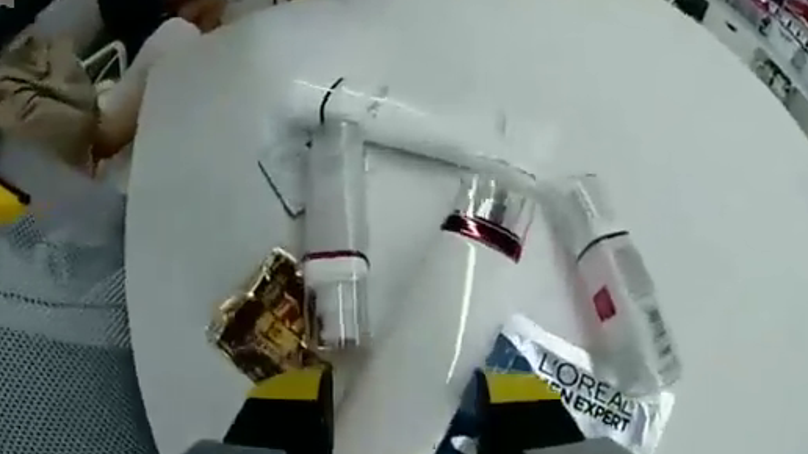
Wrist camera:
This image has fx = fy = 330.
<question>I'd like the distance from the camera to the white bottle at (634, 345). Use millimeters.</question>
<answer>about 119 millimeters</answer>
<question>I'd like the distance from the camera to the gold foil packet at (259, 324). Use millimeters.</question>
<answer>about 145 millimeters</answer>
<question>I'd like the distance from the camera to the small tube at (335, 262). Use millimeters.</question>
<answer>about 135 millimeters</answer>
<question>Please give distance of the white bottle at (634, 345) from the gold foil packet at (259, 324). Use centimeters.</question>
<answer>about 17.9 centimeters</answer>
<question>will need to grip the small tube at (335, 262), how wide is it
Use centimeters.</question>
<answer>about 2.7 centimeters</answer>
